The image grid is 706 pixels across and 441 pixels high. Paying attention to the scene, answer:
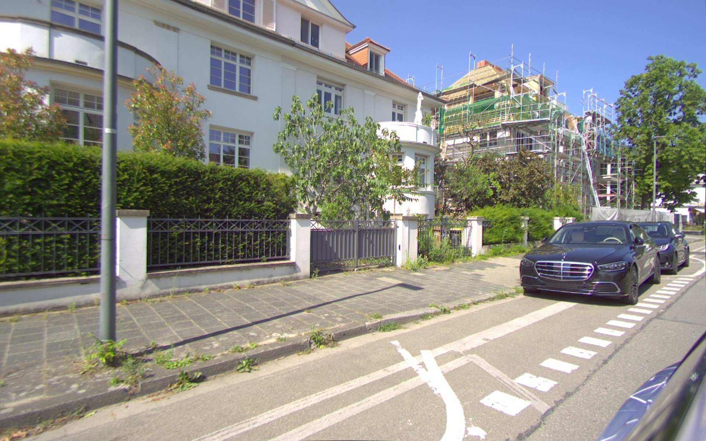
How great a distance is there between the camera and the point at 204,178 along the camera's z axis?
6.81m

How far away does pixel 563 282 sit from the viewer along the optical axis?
6.75m

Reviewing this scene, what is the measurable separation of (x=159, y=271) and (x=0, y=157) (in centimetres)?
257

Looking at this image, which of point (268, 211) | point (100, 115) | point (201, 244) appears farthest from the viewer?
point (100, 115)

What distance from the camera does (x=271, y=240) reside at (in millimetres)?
7681

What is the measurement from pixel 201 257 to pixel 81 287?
1.87 metres

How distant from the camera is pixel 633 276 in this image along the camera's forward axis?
21.0 ft

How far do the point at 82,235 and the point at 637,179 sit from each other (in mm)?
48067

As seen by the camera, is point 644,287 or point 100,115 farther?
point 100,115

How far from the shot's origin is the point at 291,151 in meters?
15.1

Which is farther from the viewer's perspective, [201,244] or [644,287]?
[644,287]

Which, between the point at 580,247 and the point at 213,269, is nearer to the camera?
the point at 213,269

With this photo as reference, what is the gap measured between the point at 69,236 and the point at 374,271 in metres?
6.07

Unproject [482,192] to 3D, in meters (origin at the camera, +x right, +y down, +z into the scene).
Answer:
(7.35, -1.26, 20.06)

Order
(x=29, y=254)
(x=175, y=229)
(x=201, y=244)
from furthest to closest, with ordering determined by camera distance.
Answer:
1. (x=201, y=244)
2. (x=175, y=229)
3. (x=29, y=254)

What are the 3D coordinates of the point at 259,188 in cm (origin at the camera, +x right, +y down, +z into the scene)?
(-184, -55, 753)

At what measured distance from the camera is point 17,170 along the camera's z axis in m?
5.11

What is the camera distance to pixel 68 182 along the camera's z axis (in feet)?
17.9

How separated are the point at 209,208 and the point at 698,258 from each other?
1775cm

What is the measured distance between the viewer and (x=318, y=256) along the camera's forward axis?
8361 mm

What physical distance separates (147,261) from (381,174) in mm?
7104

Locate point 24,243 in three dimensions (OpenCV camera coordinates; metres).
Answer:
(-4.60, 0.37, 5.19)

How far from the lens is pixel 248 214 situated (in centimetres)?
734
